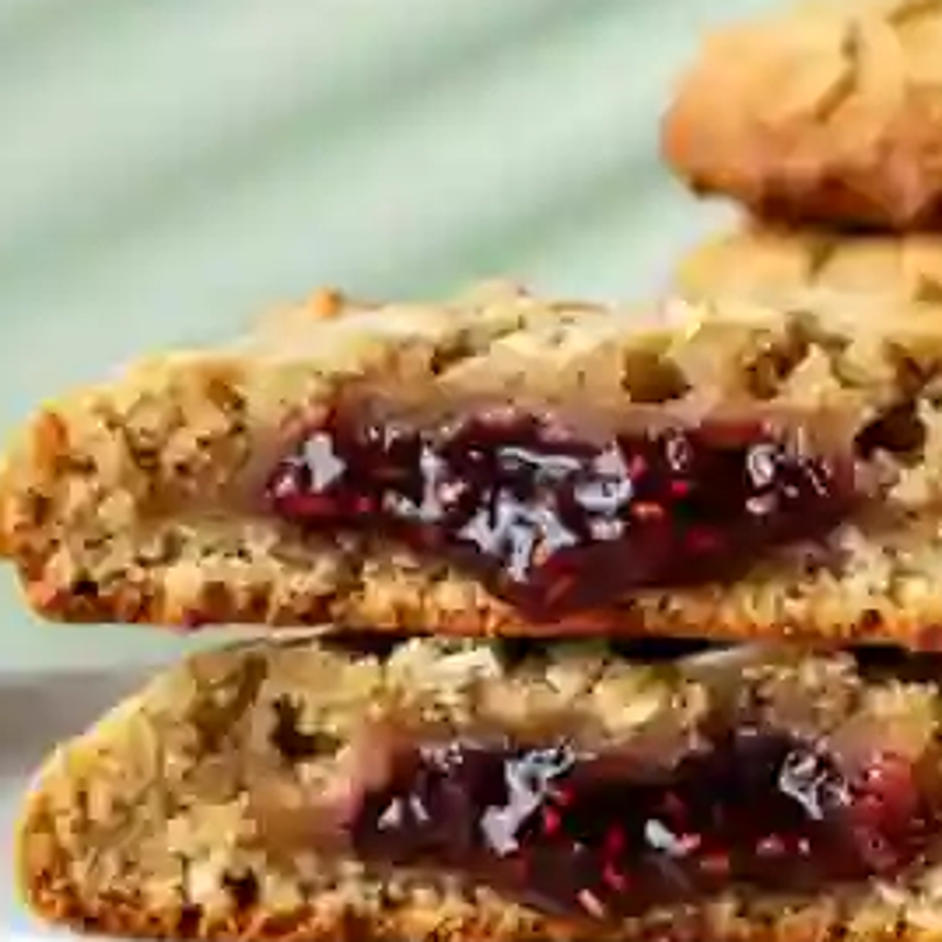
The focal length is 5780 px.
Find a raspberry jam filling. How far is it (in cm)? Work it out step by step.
Pixel: (565, 499)
Edges: (264, 485), (852, 506)
Size in pixels = sqrt((852 - 264)^2 + (506 - 485)^2) = 588 px
Physical size ≈ 4.1 cm
Distance = focal length * physical size / size in pixels = 5780 * 4.1 / 588 = 40.3 cm
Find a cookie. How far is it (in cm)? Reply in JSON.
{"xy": [628, 807], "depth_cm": 40.4}
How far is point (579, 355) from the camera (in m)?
0.404
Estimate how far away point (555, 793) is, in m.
0.405
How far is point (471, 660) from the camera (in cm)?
40.7
